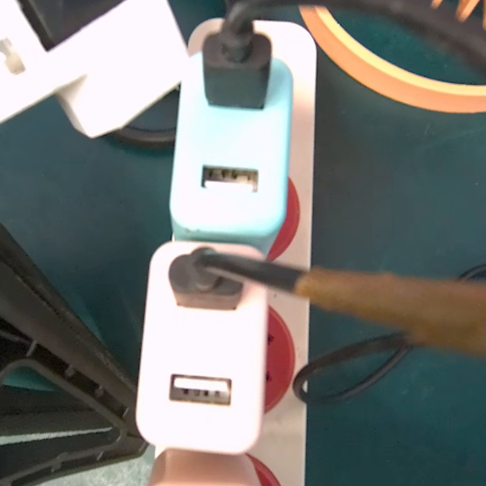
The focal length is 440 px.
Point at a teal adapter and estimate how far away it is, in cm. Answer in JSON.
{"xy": [232, 150], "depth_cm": 9.5}
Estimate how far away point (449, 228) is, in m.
0.172
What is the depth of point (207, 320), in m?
0.092
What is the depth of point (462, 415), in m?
0.159
